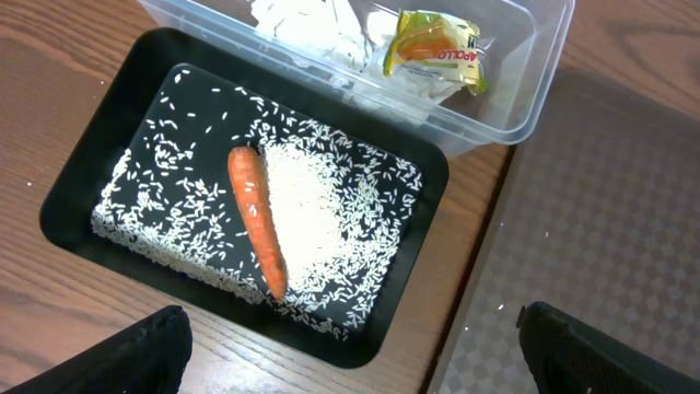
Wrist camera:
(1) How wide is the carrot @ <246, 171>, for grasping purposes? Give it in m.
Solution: Maybe 0.022m.
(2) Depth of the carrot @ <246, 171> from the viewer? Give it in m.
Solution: Roughly 0.285m from the viewpoint.
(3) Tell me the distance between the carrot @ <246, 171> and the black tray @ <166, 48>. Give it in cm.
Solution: Best guess: 12.8cm.
